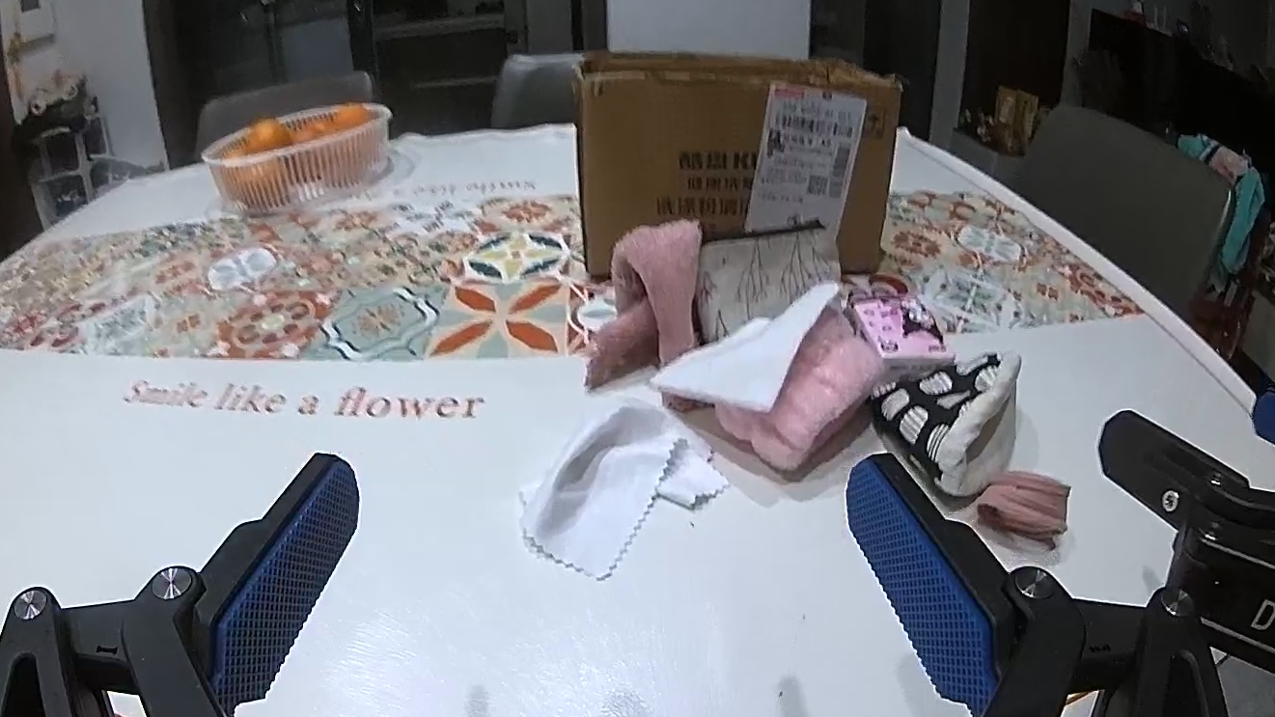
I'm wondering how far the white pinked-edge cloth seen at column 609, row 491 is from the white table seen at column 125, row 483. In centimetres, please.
28.2

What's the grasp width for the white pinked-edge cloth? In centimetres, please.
5.1

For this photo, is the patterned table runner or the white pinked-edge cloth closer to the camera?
white pinked-edge cloth

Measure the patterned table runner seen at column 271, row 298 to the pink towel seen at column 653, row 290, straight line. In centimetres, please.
32.8

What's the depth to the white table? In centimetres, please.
25.0

